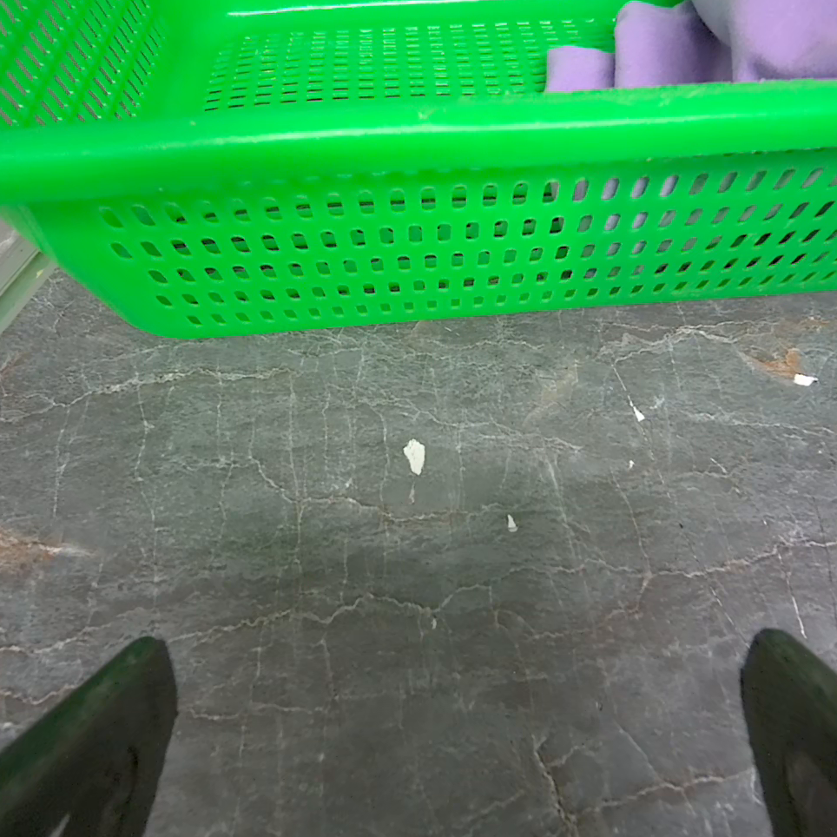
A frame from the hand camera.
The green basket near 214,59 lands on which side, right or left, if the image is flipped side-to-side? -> Right.
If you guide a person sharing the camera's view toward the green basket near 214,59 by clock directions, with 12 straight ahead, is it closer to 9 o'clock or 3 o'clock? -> 9 o'clock.
